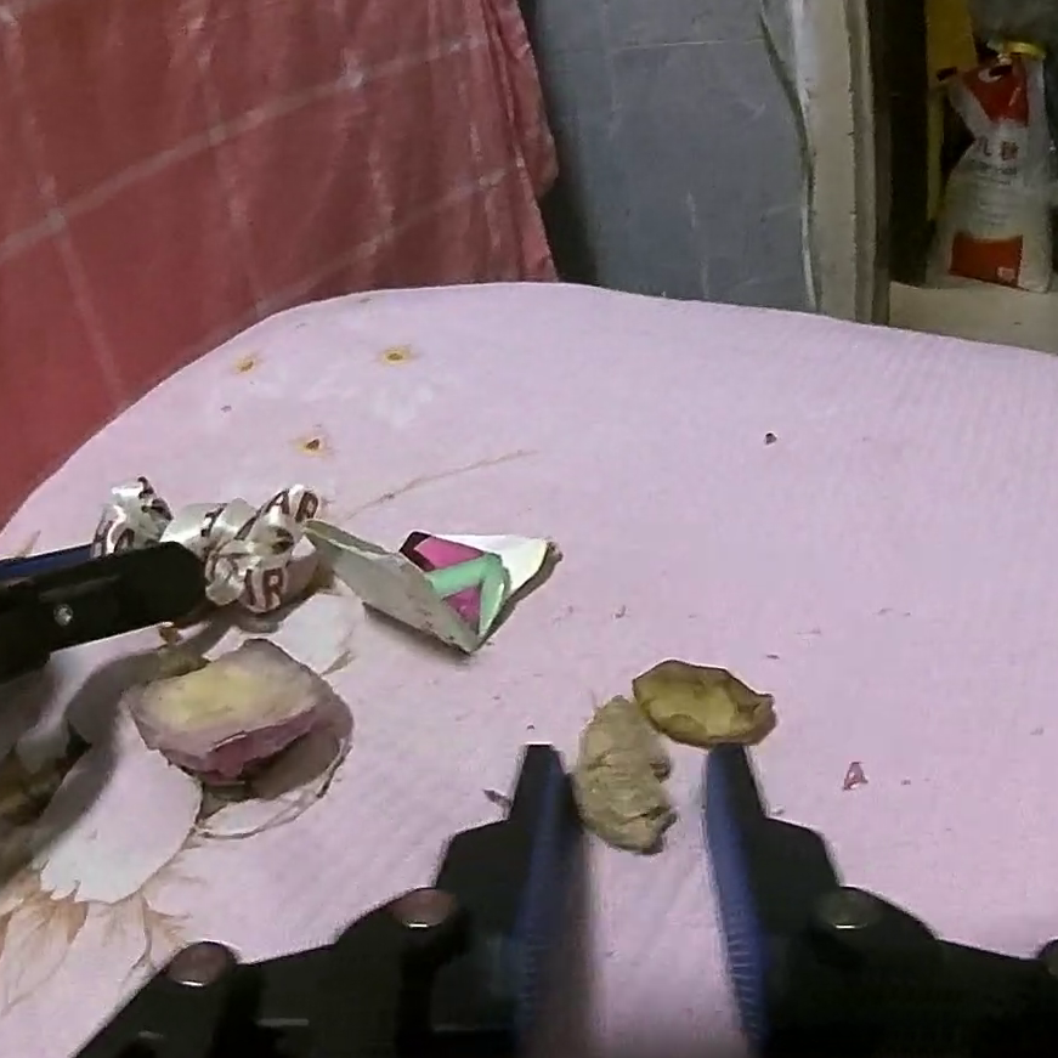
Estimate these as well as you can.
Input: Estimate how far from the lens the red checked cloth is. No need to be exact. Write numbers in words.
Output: two hundred forty-six millimetres
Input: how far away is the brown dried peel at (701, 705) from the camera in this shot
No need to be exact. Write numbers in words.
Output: one hundred thirty-one millimetres
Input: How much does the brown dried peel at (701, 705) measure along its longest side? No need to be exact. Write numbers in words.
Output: twenty-six millimetres
